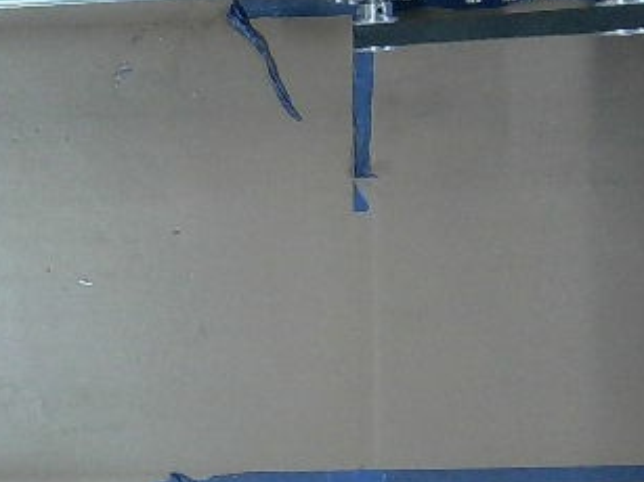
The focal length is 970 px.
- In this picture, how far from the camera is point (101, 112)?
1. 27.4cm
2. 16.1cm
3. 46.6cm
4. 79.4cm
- 3
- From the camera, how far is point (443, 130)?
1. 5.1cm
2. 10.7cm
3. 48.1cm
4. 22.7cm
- 3
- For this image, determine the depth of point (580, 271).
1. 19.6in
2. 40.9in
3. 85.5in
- 1
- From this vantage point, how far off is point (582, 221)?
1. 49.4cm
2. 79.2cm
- 1
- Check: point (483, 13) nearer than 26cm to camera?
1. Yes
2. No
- 2
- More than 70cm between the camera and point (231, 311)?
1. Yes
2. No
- 2
